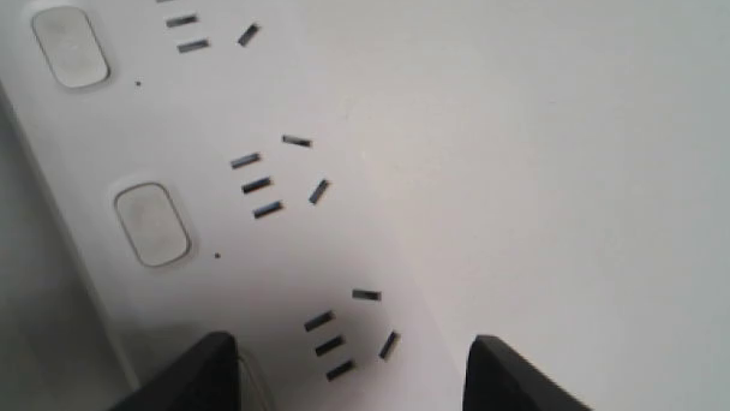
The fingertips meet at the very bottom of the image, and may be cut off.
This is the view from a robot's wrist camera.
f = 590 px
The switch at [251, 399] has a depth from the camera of thirteen centimetres.
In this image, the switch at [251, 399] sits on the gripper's left.
